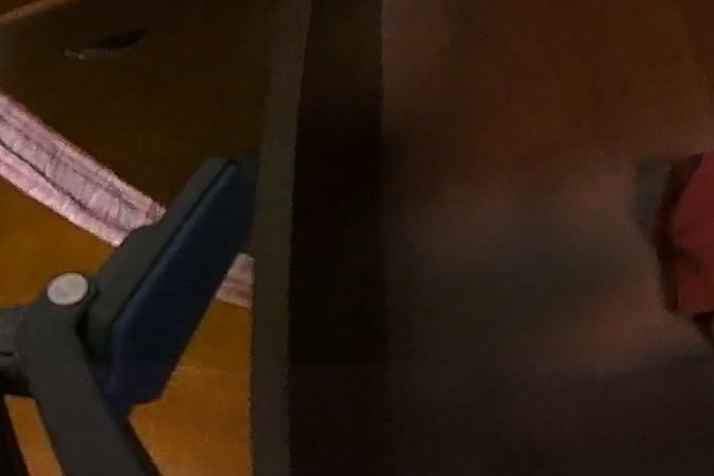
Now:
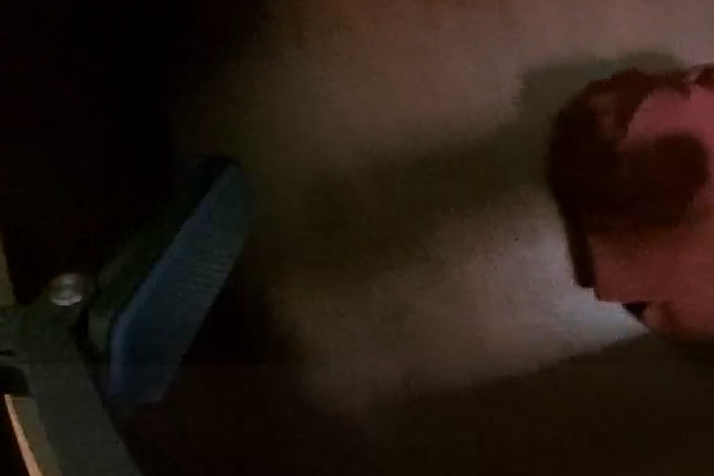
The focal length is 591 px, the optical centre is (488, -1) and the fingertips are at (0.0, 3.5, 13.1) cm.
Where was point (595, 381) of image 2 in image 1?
[663, 382]
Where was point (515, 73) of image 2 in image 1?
[632, 163]
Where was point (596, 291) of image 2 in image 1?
[677, 313]
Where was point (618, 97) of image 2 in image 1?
[693, 162]
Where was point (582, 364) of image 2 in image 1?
[657, 370]
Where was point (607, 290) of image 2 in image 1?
[683, 308]
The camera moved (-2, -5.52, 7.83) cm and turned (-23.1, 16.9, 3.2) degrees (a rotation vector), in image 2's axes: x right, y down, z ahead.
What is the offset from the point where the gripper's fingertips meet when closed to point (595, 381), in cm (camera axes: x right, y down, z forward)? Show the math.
In image 1: (663, 382)
Lens distortion: noticeable, but triangulation still works here
Corrected for the turn = (663, 382) rotated by (23.1, -16.9, -3.2) degrees = (481, 89)
Shift in y = 89 - 381 = -292 px
Pixels from centre = 89 - (-1) = 90 px
Depth = (focal length × move down - pixels from centre × move ahead) / shift = (591 × (-5.52) - 90 × 7.83) / (-292) = (-3262.32 - 704.7) / (-292) = -3967.02 / (-292) = 13.6 cm
Right of the camera ≈ 2.9 cm
Down from the camera ≈ 10.5 cm
From the fingertips = (right, down, depth) - fingertips = (2.9, 10.5, 13.6) - (0.0, 3.5, 13.1) = (2.9, 7.0, 0.5) cm
Between the fingers? no
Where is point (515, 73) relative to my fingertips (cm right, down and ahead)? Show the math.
In image 1: (632, 163)
Lens distortion: small
Corrected for the turn = (632, 163) rotated by (23.1, -16.9, -3.2) degrees = (453, -85)
Shift in y = -85 - 73 = -158 px
Pixels from centre = -85 - (-1) = -84 px
Depth = (focal length × move down - pixels from centre × move ahead) / shift = (591 × (-5.52) - (-84) × 7.83) / (-158) = (-3262.32 - (-657.72)) / (-158) = -2604.6 / (-158) = 16.5 cm
Right of the camera = (x - centre x) × depth / focal length = (515 - 488) × 16.5 / 591 = 0.8 cm
Down from the camera = (y - centre y) × depth / focal length = (73 - (-1)) × 16.5 / 591 = 2.1 cm
From the fingertips = (right, down, depth) - fingertips = (0.8, 2.1, 16.5) - (0.0, 3.5, 13.1) = (0.8, -1.4, 3.4) cm
Between the fingers? no
